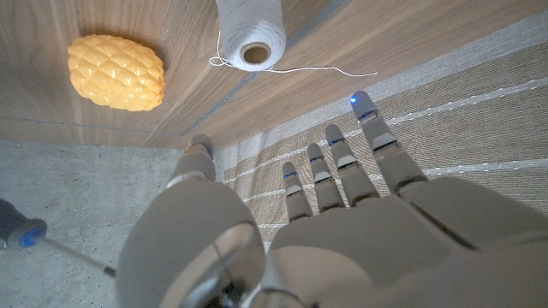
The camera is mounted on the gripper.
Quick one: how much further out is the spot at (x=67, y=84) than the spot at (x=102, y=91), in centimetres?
10.1 centimetres
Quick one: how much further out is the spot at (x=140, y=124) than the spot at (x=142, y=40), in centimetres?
27.5 centimetres
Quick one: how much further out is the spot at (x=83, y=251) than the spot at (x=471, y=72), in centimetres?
30.9 centimetres
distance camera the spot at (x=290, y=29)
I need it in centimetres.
26.2 centimetres
